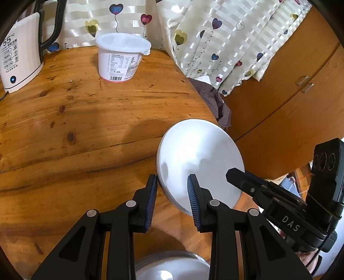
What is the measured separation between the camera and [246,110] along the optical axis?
0.79 m

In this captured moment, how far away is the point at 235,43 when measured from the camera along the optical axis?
1.638 ft

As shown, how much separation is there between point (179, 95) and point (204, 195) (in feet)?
0.90

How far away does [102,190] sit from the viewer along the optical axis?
15.1 cm

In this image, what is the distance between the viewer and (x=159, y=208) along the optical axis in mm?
172

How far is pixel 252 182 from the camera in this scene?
121 mm

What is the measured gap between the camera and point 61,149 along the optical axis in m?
0.14

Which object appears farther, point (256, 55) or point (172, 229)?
point (256, 55)

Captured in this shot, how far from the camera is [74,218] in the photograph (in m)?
0.12

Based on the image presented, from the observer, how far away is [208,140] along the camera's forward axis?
168mm

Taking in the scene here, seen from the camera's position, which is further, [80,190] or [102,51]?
[102,51]

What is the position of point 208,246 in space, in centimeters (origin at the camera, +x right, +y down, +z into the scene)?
(6.2, 17.0, 16.5)

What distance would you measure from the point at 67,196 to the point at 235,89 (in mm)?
1005

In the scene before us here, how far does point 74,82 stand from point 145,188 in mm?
272

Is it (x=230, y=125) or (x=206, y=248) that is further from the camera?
(x=230, y=125)

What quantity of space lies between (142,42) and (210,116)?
0.791 ft

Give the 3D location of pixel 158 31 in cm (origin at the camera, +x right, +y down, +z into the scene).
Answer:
(-4.7, -42.9, 36.2)
